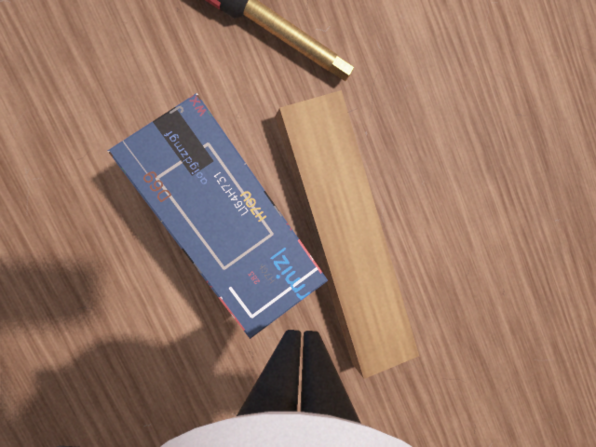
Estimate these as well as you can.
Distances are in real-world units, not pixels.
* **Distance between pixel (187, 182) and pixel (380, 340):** 11.8 cm
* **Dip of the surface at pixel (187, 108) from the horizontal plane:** 1°
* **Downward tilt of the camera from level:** 79°
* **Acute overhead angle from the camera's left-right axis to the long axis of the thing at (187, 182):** 55°
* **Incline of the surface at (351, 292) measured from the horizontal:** 0°
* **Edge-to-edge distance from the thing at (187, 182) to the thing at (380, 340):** 0.7 cm
